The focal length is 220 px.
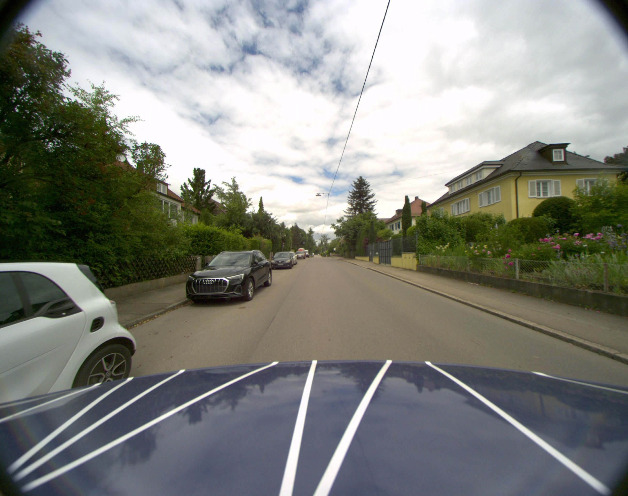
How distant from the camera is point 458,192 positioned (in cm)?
2513

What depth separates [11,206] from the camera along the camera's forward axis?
453cm

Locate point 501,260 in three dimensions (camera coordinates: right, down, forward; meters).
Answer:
(7.04, 0.39, 8.35)

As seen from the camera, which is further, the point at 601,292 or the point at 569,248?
the point at 569,248

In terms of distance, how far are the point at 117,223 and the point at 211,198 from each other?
33.2 metres

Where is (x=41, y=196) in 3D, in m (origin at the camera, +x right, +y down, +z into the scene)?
(-7.26, -1.44, 5.84)

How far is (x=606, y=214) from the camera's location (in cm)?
1105

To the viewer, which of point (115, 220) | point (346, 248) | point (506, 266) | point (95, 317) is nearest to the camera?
point (95, 317)

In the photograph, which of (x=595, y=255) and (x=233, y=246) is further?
(x=233, y=246)

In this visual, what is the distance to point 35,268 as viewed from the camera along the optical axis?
4919 millimetres

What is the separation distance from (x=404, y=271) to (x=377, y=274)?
165cm

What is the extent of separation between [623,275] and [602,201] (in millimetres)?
10608

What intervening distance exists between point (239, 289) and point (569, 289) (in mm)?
8398

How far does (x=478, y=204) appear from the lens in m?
21.4

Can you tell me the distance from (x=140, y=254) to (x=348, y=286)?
26.3 ft

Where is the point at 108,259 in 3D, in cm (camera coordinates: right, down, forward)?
(-582, 27, 620)

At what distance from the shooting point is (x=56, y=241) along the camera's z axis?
5.67m

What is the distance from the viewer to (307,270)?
17.5 meters

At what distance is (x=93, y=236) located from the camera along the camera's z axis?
5978 mm

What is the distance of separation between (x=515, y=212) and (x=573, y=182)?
17.3ft

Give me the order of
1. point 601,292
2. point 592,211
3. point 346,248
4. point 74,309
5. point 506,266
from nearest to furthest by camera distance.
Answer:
point 74,309, point 601,292, point 506,266, point 592,211, point 346,248

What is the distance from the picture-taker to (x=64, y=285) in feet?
7.24

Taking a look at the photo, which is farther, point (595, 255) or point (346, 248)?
point (346, 248)
